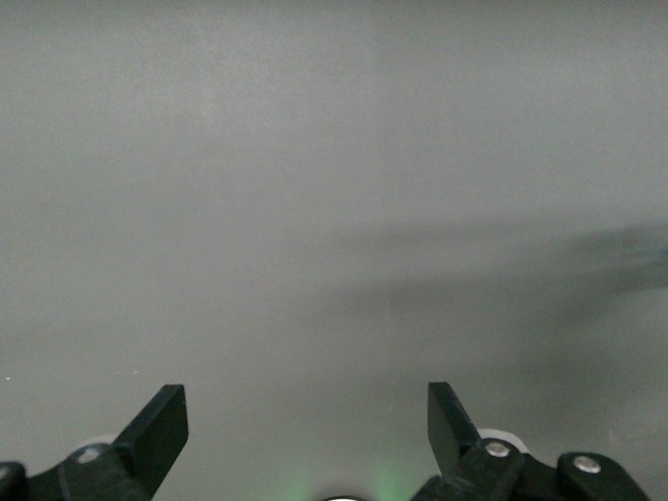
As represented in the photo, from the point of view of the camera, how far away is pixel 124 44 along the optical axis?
49.7 cm

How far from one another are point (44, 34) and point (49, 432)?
1.849 ft

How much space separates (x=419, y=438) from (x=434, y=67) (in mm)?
546

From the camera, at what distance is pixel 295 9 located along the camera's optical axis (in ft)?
1.62

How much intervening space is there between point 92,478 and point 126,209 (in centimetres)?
51.5

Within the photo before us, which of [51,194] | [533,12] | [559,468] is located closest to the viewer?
[559,468]

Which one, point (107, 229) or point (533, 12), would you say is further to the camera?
point (107, 229)

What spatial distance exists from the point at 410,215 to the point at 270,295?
0.736 ft

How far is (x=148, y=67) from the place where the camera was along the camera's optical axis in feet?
1.66

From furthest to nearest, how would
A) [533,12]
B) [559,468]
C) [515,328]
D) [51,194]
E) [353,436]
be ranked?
1. [353,436]
2. [515,328]
3. [51,194]
4. [533,12]
5. [559,468]

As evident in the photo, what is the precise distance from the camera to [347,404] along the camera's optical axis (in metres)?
0.64

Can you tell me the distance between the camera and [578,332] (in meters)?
0.62

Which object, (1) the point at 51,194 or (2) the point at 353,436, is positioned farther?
(2) the point at 353,436

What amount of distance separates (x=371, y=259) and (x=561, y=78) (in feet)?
1.10

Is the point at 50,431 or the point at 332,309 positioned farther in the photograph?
the point at 50,431

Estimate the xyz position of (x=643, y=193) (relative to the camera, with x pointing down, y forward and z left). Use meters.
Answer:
(-0.078, 0.564, -0.426)

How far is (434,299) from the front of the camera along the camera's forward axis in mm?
595

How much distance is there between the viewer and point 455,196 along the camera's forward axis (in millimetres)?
557

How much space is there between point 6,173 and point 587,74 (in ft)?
2.47

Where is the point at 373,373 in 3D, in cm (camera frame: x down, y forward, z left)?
(18.5, 62.2, -6.0)

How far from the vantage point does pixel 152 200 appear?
0.55m

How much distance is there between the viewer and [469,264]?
58.3cm

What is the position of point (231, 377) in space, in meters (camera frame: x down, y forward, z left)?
(0.191, 0.618, 0.154)
